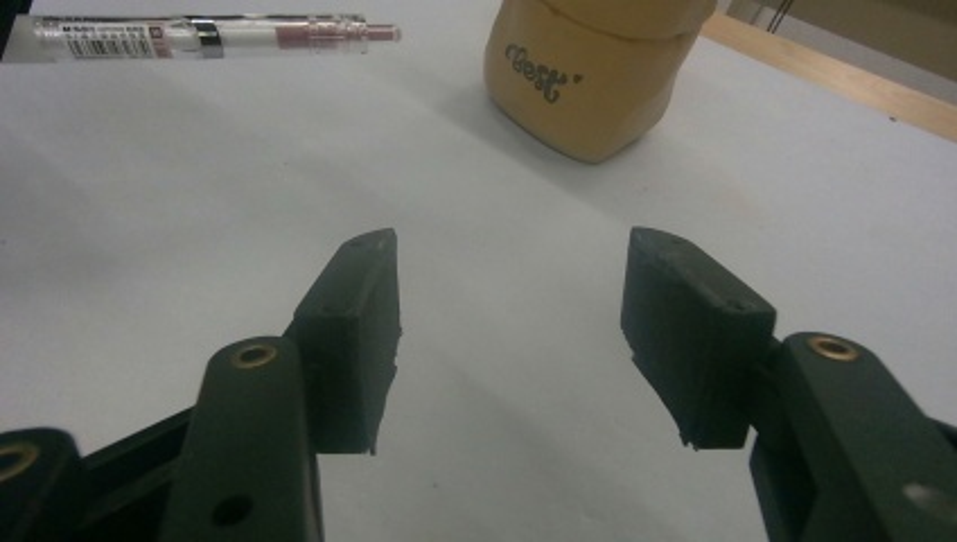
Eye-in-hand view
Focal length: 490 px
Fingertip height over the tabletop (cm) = 4.7
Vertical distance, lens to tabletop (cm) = 13.8
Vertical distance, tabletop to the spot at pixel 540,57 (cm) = 4.0
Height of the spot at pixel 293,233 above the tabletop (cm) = 0.0
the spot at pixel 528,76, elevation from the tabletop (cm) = 3.1
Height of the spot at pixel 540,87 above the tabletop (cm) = 2.9
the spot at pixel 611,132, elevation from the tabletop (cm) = 2.0
